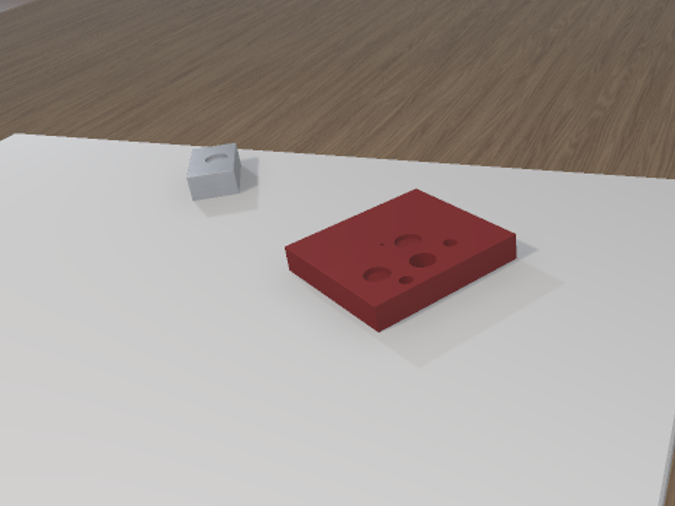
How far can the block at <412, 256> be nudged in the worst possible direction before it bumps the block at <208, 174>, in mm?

182

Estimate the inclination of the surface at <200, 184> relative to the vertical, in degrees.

1

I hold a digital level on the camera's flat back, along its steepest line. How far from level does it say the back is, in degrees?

61

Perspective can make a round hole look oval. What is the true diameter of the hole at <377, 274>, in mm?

23

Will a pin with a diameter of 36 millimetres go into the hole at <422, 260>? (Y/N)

N

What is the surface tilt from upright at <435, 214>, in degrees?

90

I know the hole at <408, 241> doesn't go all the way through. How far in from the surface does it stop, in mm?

4

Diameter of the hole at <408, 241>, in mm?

24

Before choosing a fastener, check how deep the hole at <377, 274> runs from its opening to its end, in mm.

5

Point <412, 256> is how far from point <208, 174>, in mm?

296

